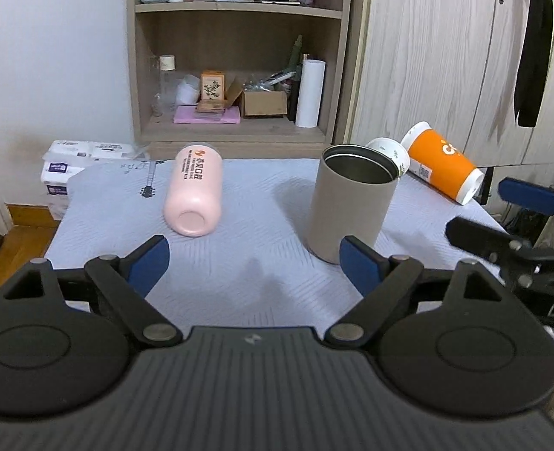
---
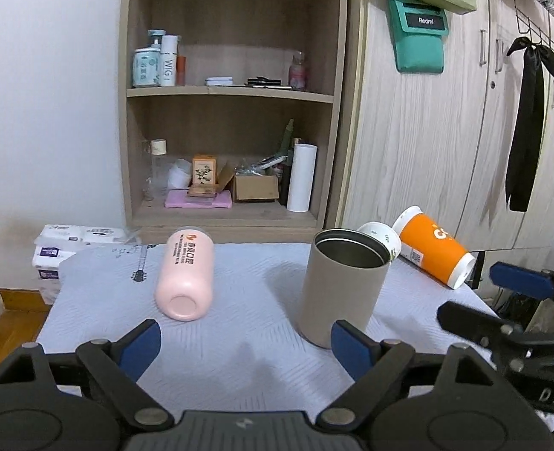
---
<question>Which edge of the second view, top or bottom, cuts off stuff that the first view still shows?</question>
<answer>Bottom.</answer>
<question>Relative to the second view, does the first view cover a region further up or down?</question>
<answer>Down.</answer>
